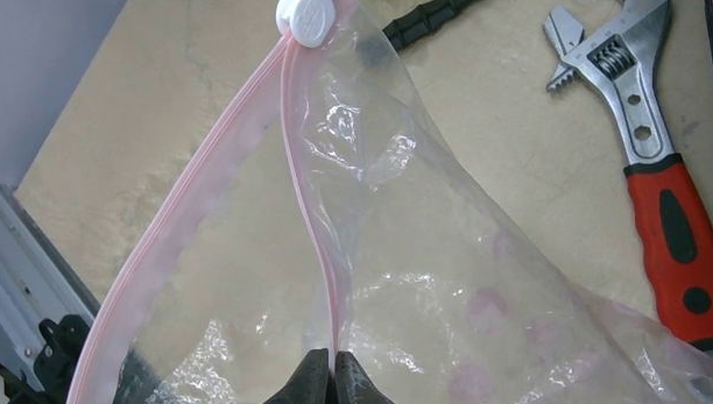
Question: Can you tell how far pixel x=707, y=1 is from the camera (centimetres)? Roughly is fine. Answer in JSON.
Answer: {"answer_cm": 21}

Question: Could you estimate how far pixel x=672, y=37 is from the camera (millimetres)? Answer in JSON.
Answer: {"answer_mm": 307}

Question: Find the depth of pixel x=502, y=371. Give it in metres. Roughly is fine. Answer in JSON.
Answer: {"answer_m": 0.30}

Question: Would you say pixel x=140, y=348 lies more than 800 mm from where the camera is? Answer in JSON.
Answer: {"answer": false}

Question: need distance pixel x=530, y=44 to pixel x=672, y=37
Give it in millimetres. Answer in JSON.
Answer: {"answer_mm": 80}

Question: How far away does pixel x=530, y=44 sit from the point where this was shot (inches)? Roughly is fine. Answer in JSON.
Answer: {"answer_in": 13}

